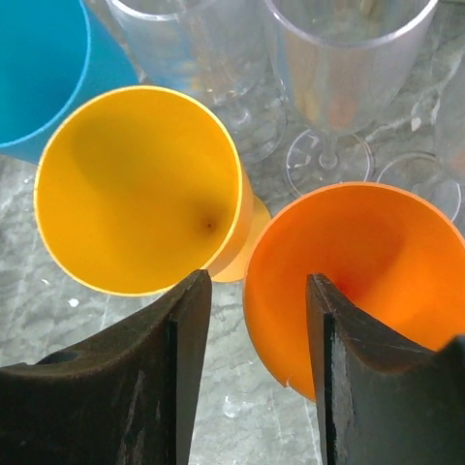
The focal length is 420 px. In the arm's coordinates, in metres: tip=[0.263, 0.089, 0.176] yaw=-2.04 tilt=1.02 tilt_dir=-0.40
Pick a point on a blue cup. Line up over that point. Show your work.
Blue cup: pixel (16, 58)
Going straight down, the gripper lands at: (291, 287)
Offset right in the picture: about -0.134 m
Offset up in the picture: about 0.117 m
Picture right, in the arm's axes = (cos(yaw), sin(yaw)) = (cos(-2.04), sin(-2.04)) = (-0.452, -0.892)
Picture up, in the arm's axes = (-sin(yaw), cos(yaw)) = (0.892, -0.452)
Move = offset right * picture right + offset up * picture up = -0.134 * (-0.452, -0.892) + 0.117 * (0.892, -0.452) = (0.165, 0.067) m
Target = tip + move = (0.263, 0.089) + (0.165, 0.067) = (0.428, 0.156) m
Length of the move = sqrt(0.165^2 + 0.067^2) = 0.178 m
Lined up before moving (within 0.02 m)? 0.178 >= 0.02, so no
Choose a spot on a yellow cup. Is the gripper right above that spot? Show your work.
Yellow cup: pixel (150, 213)
Going straight down, the gripper lands at: (291, 287)
Offset right in the picture: about -0.070 m
Offset up in the picture: about 0.039 m
Picture right, in the arm's axes = (cos(yaw), sin(yaw)) = (cos(-2.04), sin(-2.04)) = (-0.452, -0.892)
Picture up, in the arm's axes = (-sin(yaw), cos(yaw)) = (0.892, -0.452)
Move = offset right * picture right + offset up * picture up = -0.070 * (-0.452, -0.892) + 0.039 * (0.892, -0.452) = (0.066, 0.045) m
Target = tip + move = (0.263, 0.089) + (0.066, 0.045) = (0.329, 0.134) m
Length of the move = sqrt(0.066^2 + 0.045^2) = 0.080 m
Lined up (within 0.02 m)? 0.080 >= 0.02, so no
